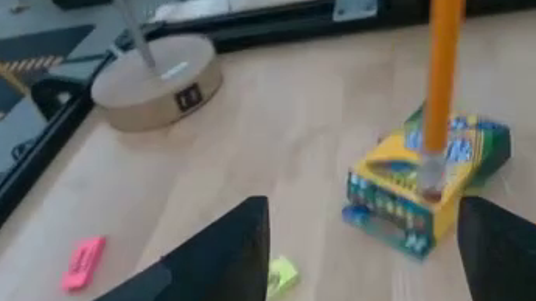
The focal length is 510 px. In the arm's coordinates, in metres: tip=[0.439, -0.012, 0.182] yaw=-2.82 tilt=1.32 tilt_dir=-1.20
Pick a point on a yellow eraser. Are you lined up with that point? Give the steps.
Yellow eraser: at (283, 275)
Spot straight below the gripper: below the picture
Gap right in the picture ≈ -0.072 m
Gap up in the picture ≈ 0.137 m
Picture right, in the arm's axes = (cos(yaw), sin(yaw)) = (cos(-2.82), sin(-2.82)) = (-0.949, -0.316)
Picture up, in the arm's axes = (-sin(yaw), cos(yaw)) = (0.316, -0.949)
Move = gap right × picture right + gap up × picture up = -0.072 × (-0.949, -0.316) + 0.137 × (0.316, -0.949) = (0.112, -0.107) m
Goal = tip + move = (0.439, -0.012) + (0.112, -0.107) = (0.551, -0.119) m
Distance to move = √(0.112² + (-0.107)²) = 0.155 m
Lined up (within 0.02 m)? 0.155 ≥ 0.02, so no
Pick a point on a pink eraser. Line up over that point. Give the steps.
Pink eraser: at (87, 253)
Spot straight below the gripper: below the picture
Gap right in the picture ≈ -0.229 m
Gap up in the picture ≈ 0.183 m
Picture right, in the arm's axes = (cos(yaw), sin(yaw)) = (cos(-2.82), sin(-2.82)) = (-0.949, -0.316)
Picture up, in the arm's axes = (-sin(yaw), cos(yaw)) = (0.316, -0.949)
Move = gap right × picture right + gap up × picture up = -0.229 × (-0.949, -0.316) + 0.183 × (0.316, -0.949) = (0.275, -0.101) m
Goal = tip + move = (0.439, -0.012) + (0.275, -0.101) = (0.714, -0.113) m
Distance to move = √(0.275² + (-0.101)²) = 0.293 m
Lined up already (within 0.02 m)? 0.293 ≥ 0.02, so no
